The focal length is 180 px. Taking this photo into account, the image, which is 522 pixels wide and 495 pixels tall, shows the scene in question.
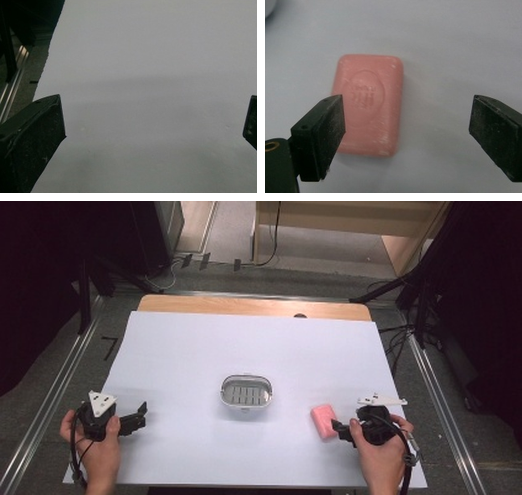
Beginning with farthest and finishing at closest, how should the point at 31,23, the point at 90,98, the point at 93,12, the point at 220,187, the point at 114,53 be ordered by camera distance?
the point at 31,23 > the point at 93,12 > the point at 114,53 > the point at 90,98 > the point at 220,187

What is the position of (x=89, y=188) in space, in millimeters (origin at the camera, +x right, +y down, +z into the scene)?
(-25, 59, 116)

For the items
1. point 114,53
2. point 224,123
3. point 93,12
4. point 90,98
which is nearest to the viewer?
point 224,123

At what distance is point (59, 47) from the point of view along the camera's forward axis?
7.83 inches

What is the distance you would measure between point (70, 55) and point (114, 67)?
51 mm

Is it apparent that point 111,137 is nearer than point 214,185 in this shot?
No

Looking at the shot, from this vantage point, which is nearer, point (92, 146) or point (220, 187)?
point (220, 187)

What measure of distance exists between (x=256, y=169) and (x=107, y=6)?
9.11 inches

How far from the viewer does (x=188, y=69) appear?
16.3cm

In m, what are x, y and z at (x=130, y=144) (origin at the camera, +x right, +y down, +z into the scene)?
(0.001, 0.034, 0.130)

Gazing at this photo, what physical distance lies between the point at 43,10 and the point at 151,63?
366 millimetres

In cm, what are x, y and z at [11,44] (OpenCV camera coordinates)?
(-24.2, -10.7, 38.5)

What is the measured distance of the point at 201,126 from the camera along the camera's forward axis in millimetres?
131

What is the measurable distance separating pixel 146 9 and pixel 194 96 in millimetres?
136

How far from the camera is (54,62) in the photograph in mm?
186

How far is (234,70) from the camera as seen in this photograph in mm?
157

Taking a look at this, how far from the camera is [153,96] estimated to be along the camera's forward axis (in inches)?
5.93

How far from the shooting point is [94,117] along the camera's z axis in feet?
0.478

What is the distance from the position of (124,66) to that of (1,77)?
13.00 inches

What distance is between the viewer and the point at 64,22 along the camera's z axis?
8.79 inches

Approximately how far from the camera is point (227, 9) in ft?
0.685

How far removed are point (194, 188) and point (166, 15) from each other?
18.5 cm

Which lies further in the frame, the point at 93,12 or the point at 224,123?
the point at 93,12
